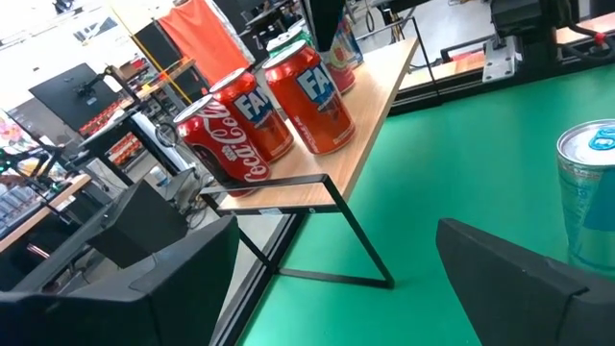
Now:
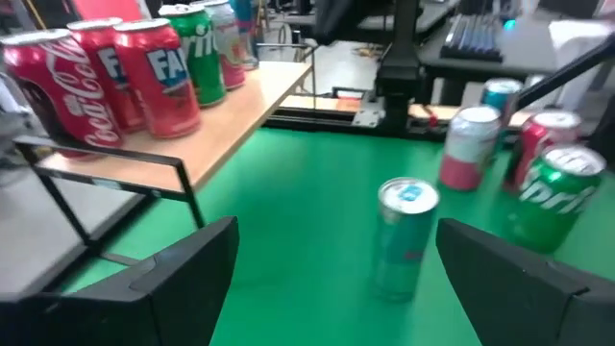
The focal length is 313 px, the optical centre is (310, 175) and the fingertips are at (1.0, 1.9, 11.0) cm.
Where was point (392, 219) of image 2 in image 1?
[588, 178]
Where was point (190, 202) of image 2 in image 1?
[343, 211]
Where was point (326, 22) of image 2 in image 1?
out of view
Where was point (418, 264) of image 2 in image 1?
out of view
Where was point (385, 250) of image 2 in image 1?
[585, 216]
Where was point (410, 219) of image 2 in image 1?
[613, 173]
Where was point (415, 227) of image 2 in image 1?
out of view
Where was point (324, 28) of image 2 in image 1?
out of view
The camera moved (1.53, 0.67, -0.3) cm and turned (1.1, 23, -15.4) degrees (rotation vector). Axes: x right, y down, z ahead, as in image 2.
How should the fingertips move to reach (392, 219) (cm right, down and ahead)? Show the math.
In image 1: (588, 178)
Lens distortion: small, but the parallax is too slight for a reliable depth
Depth by eye ≈ 28.0 cm
Right of the camera = (x − centre x) × depth / focal length = (392 − 310) × 28.0 / 313 = 7.3 cm
Down from the camera = (y − centre y) × depth / focal length = (219 − 175) × 28.0 / 313 = 3.9 cm
Offset = (right, down, depth) − fingertips = (7.3, 3.9, 28.0) − (1.0, 1.9, 11.0) = (6.3, 2.0, 17.0) cm
Would the fingertips close on that exact spot? no
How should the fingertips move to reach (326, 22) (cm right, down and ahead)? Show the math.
In image 1: out of view, so can't triangulate
Depth by eye ≈ 18.6 cm
Right of the camera = (x − centre x) × depth / focal length = (326 − 310) × 18.6 / 313 = 1.0 cm
Down from the camera = (y − centre y) × depth / focal length = (22 − 175) × 18.6 / 313 = -9.1 cm
Offset = (right, down, depth) − fingertips = (1.0, -9.1, 18.6) − (1.0, 1.9, 11.0) = (0.0, -11.0, 7.6) cm
Would the fingertips close on that exact spot? no
